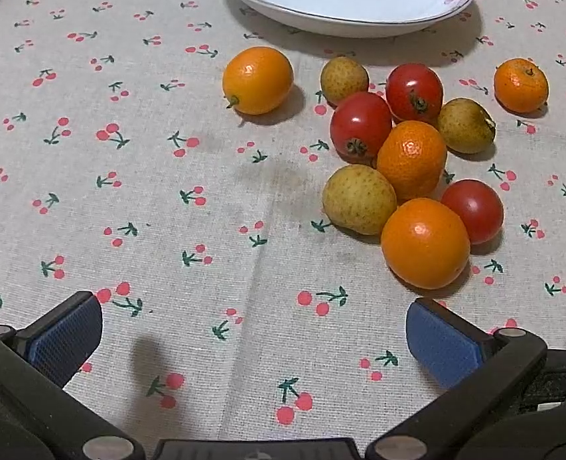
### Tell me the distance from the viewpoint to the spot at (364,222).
19.5 cm

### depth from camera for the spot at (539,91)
24.4 cm

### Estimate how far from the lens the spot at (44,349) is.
10.5 cm

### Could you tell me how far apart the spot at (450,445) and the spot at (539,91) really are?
24.1 cm

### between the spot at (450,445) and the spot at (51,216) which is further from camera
the spot at (51,216)

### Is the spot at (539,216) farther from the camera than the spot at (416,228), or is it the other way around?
the spot at (539,216)

